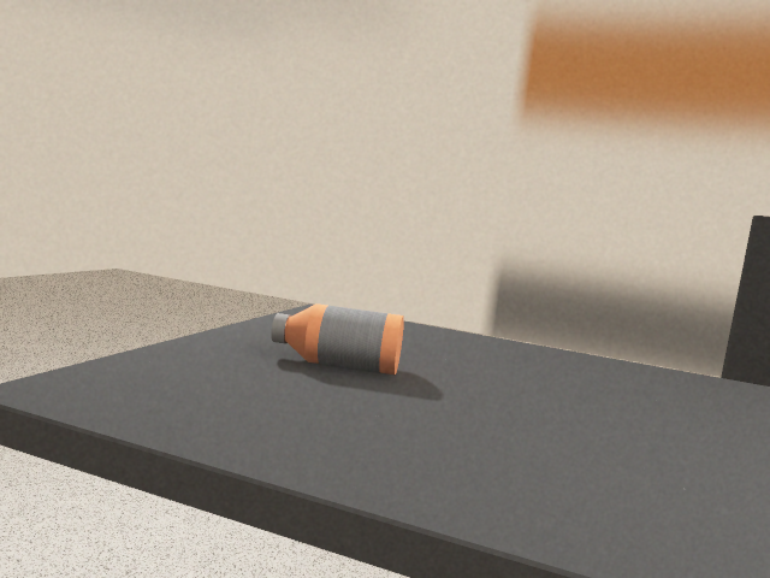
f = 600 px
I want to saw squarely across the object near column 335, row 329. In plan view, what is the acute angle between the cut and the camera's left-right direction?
83°.
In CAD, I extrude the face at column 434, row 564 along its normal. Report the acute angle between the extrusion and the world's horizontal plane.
0°.
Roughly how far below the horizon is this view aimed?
8°.
